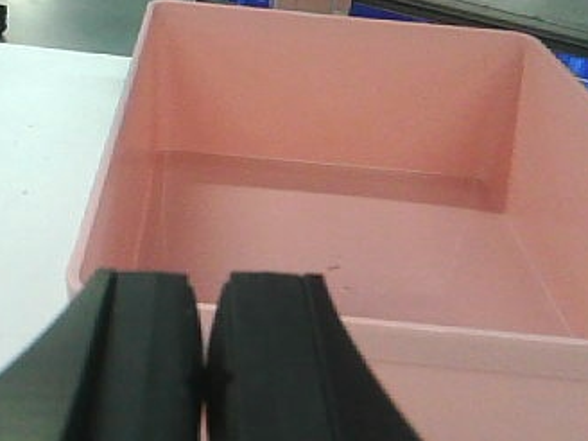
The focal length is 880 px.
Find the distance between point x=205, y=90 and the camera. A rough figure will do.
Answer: about 22 inches
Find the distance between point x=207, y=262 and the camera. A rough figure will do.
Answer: about 18 inches
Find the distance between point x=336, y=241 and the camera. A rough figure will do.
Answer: about 20 inches
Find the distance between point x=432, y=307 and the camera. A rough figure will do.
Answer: about 18 inches
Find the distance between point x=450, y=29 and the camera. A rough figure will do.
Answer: about 21 inches
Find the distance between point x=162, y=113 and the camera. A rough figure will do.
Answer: about 22 inches
